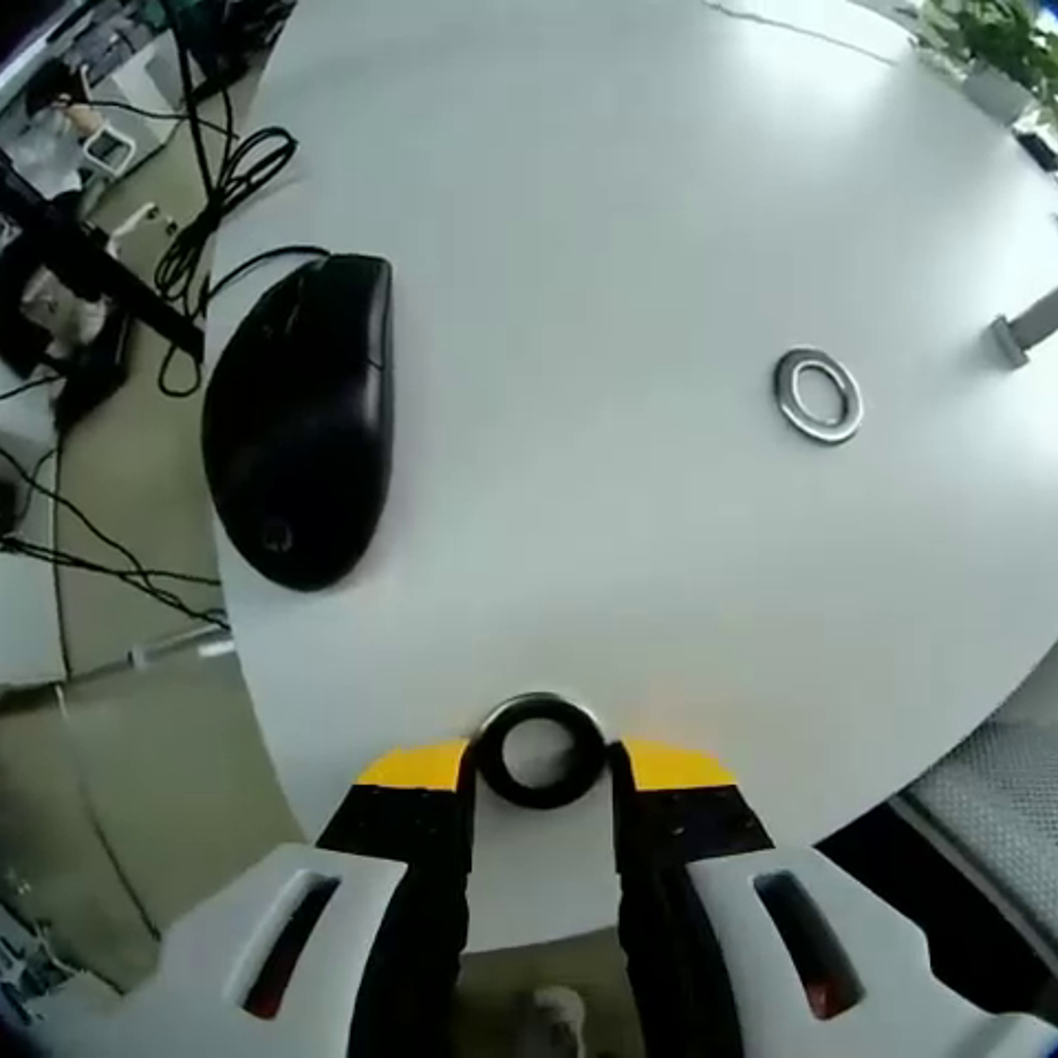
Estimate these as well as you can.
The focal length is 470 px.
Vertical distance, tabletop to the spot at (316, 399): 0.026 m.
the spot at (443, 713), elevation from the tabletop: 0.000 m.
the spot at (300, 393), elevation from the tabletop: 0.026 m.
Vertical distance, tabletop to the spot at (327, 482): 0.021 m.
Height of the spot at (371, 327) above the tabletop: 0.023 m.
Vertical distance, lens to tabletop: 0.139 m.
